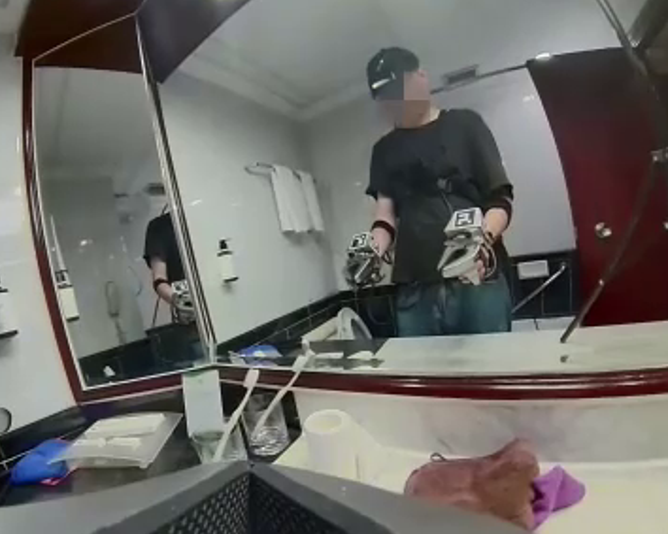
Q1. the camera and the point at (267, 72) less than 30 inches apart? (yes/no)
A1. no

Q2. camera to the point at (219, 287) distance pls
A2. The point at (219, 287) sits about 1031 millimeters away.

